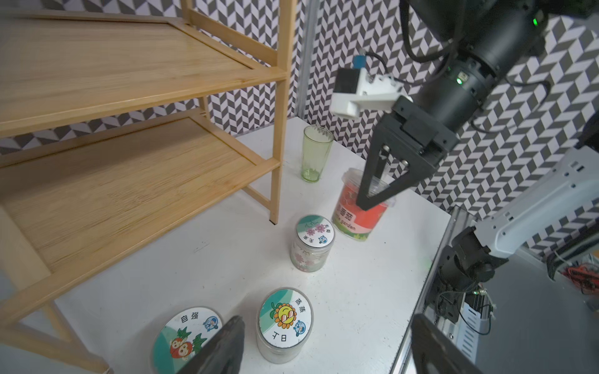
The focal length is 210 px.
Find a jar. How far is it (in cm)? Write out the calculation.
Location: (313, 242)
Edge pixels: (307, 271), (318, 215)
Size in pixels = sqrt((318 - 307)^2 + (271 - 215)^2) = 57 px
Real size: about 11.1 cm
Distance = focal length * real size / size in pixels = 210 * 11.1 / 57 = 40.9 cm
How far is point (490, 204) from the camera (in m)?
0.649
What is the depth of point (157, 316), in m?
0.332
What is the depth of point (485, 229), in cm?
39.2
